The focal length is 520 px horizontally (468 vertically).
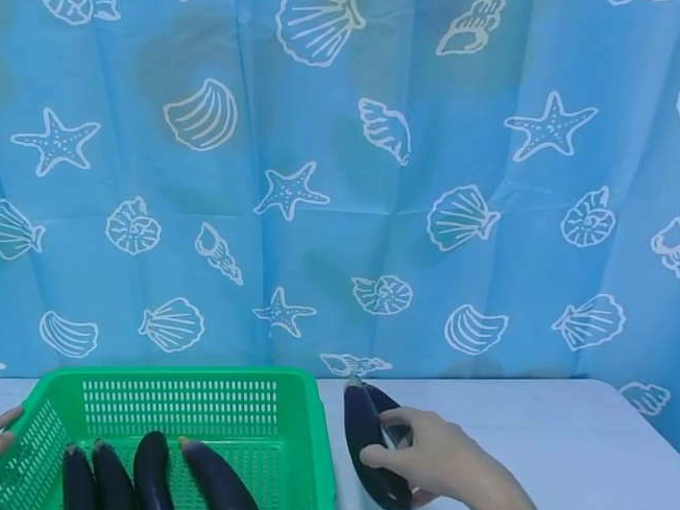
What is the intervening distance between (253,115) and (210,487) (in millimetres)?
461

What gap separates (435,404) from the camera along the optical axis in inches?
30.91

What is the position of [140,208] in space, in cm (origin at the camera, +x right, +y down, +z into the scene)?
(-26.6, -6.9, 65.5)

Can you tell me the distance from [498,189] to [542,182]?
0.173 ft

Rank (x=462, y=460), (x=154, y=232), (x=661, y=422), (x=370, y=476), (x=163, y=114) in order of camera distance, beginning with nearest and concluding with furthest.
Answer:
(x=462, y=460), (x=370, y=476), (x=163, y=114), (x=154, y=232), (x=661, y=422)

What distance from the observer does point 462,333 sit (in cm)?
80.1

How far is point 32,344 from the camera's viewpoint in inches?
28.21

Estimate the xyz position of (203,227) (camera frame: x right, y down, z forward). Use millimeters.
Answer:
(-183, -41, 675)

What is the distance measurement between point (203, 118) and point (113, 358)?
1.396 feet

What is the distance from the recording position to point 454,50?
61.0 cm

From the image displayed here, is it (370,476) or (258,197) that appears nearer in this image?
(370,476)

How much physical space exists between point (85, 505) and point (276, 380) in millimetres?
262

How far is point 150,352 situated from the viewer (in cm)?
74.4

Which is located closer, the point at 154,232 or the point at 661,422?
the point at 154,232

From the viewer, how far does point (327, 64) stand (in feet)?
1.950

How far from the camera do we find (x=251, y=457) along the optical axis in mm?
647

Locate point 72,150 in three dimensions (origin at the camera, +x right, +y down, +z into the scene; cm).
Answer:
(-33.0, -14.3, 58.9)

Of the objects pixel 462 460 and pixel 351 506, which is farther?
pixel 351 506

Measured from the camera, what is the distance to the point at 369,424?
55.8cm

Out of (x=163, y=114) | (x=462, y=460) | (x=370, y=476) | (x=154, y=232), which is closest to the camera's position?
(x=462, y=460)

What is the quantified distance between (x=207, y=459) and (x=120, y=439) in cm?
13.6

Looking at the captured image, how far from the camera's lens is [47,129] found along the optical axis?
57.1cm

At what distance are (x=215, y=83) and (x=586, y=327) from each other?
64.9 cm
